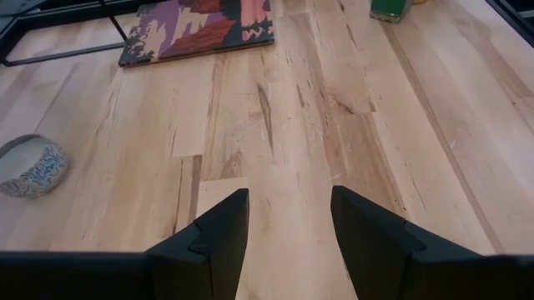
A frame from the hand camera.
fingertips → the small round patterned tin at (34, 159)	27 cm
